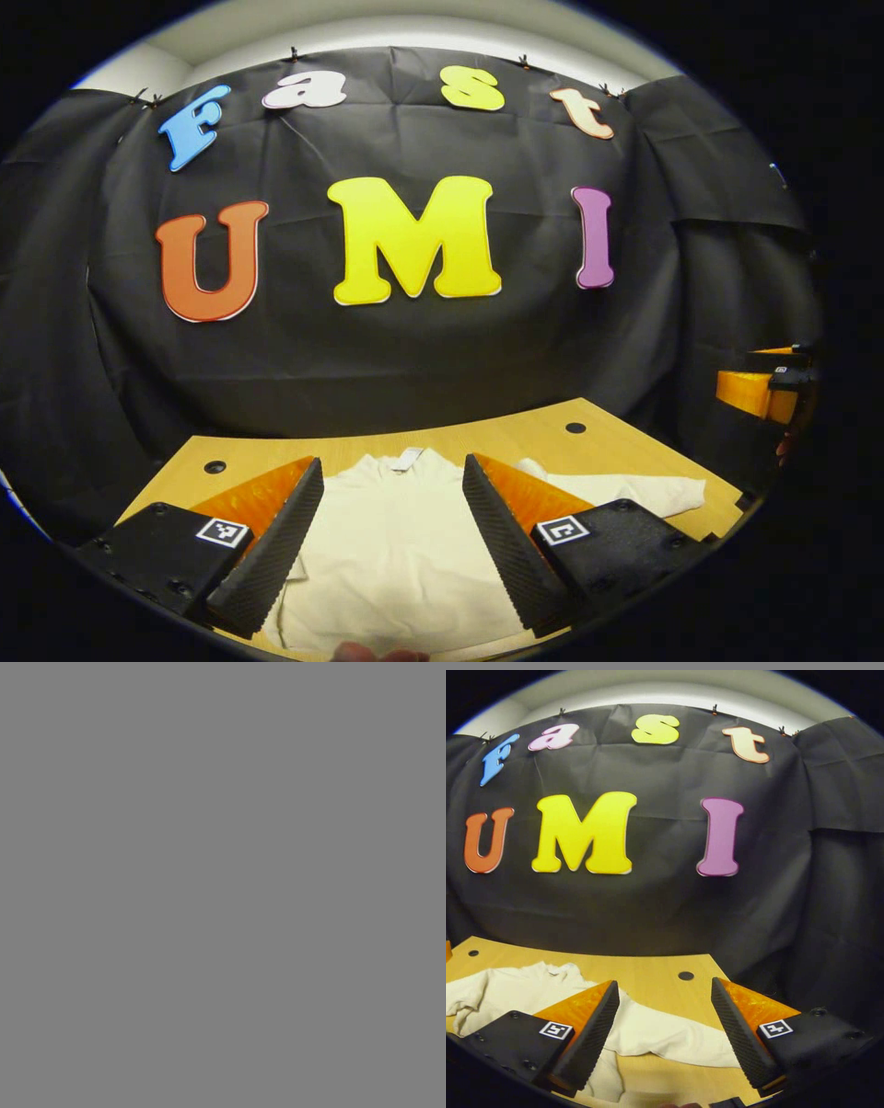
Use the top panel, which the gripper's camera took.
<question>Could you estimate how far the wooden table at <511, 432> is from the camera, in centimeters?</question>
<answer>61.1 centimeters from the camera.</answer>
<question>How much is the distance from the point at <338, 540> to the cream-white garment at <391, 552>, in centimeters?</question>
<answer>Approximately 7.4 centimeters.</answer>
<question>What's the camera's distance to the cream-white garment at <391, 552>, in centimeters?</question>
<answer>The depth is 26.9 centimeters.</answer>
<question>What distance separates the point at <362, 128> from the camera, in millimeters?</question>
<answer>494 millimeters from the camera.</answer>
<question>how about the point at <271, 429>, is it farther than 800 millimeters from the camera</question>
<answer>no</answer>
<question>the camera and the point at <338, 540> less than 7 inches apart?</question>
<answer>no</answer>
